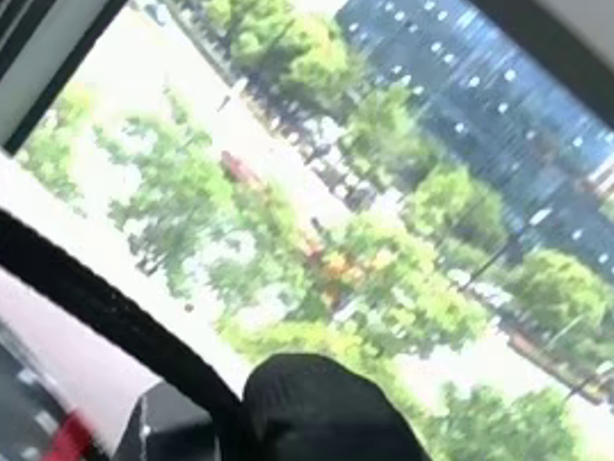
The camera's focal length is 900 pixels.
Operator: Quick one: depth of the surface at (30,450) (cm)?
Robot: 31.9 cm from the camera.
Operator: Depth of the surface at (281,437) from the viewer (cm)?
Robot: About 7.2 cm from the camera.
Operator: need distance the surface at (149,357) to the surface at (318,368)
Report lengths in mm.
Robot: Estimated: 17 mm.
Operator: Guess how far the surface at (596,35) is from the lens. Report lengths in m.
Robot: Somewhere near 0.576 m.
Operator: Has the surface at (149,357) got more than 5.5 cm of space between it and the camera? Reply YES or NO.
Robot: YES.
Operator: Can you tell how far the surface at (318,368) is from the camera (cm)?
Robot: 8.5 cm, roughly.
